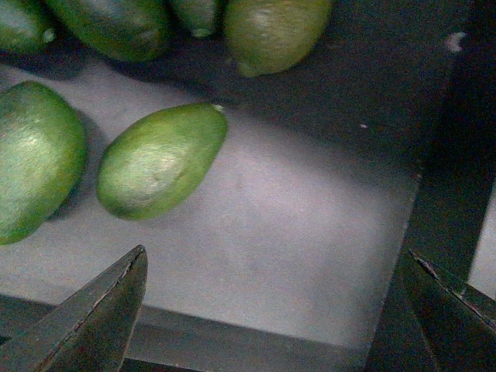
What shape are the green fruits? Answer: The green fruits are roughly oval.
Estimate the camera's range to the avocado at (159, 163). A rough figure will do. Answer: 16 centimeters.
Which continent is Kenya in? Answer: Kenya is in Africa.
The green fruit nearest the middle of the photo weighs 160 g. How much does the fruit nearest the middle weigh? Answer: 160 g
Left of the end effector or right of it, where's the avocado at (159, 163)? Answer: Left.
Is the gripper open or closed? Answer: It is open.
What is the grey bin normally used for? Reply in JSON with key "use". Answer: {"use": "holding or storing items"}
